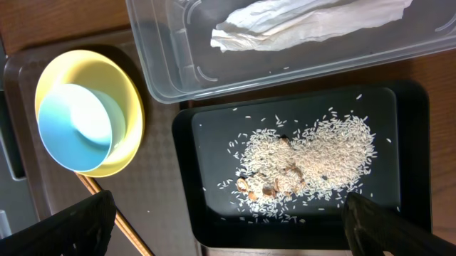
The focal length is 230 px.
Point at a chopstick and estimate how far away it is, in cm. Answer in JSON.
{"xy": [90, 184], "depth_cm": 37.7}
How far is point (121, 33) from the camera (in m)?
0.316
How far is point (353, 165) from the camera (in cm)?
28.0
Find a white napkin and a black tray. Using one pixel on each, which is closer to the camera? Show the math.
White napkin: pixel (273, 25), depth ≈ 25.2 cm
Black tray: pixel (208, 126), depth ≈ 31.5 cm
Comparison: 25.2 < 31.5
Answer: white napkin
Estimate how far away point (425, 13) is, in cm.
23.5
